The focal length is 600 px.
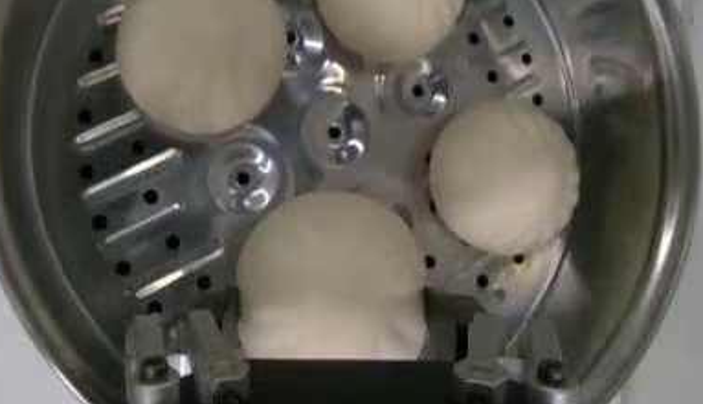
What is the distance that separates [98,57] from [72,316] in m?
0.12

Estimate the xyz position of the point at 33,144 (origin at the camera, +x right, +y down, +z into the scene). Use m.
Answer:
(-0.132, -0.024, 0.238)

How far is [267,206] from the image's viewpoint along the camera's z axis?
0.929 ft

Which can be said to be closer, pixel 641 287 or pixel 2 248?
pixel 2 248

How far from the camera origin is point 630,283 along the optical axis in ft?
0.87

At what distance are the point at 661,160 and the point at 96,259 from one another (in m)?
0.25

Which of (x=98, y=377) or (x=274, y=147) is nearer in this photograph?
(x=98, y=377)

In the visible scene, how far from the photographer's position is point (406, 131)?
30.6 centimetres

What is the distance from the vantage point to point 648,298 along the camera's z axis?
0.26m

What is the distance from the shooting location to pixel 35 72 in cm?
23.9

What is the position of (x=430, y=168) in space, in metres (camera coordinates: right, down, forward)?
(0.038, -0.017, 0.301)

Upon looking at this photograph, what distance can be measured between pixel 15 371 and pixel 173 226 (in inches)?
7.89

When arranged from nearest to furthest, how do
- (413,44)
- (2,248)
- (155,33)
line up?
1. (2,248)
2. (155,33)
3. (413,44)

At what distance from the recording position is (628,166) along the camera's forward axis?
0.925 ft

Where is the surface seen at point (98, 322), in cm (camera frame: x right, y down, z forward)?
(-10.4, 4.9, 24.2)

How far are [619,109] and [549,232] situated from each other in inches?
2.63

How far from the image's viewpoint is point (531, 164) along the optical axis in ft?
0.89

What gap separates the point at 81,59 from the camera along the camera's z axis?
0.852 ft

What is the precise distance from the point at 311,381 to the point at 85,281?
0.448 ft

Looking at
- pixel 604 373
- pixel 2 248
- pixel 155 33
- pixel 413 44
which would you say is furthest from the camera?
pixel 413 44

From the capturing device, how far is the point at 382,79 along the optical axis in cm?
30.3

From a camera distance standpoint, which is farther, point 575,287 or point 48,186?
point 575,287

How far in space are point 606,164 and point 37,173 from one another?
25.7 cm
